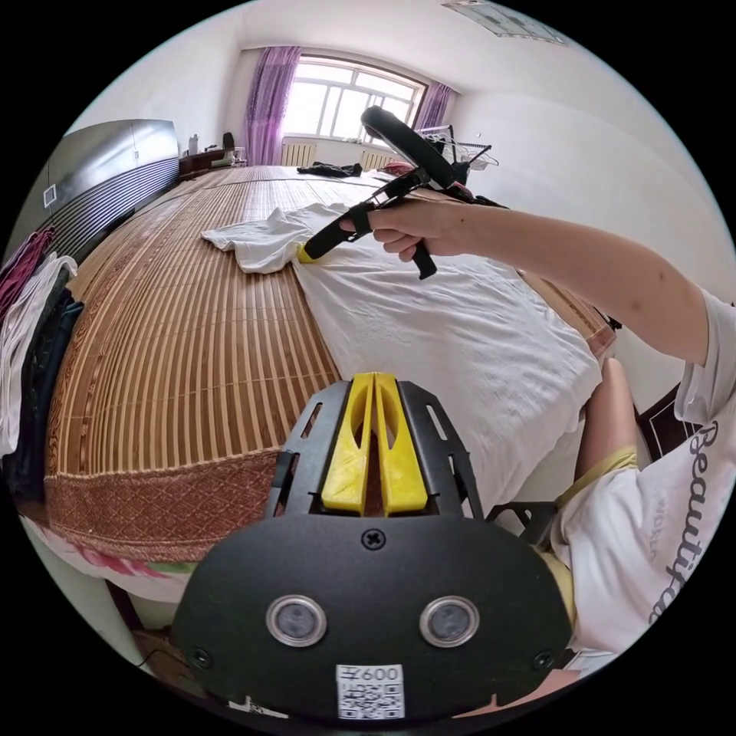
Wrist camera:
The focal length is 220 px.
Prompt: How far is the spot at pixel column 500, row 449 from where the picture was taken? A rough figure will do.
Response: 7 inches.

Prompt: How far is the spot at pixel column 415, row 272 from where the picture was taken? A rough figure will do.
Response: 13 inches.

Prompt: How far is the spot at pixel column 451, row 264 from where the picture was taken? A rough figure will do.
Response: 15 inches.

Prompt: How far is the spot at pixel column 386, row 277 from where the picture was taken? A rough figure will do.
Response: 12 inches.

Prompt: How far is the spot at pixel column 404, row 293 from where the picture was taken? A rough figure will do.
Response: 11 inches.

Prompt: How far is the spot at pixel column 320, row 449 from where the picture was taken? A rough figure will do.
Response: 3 inches.

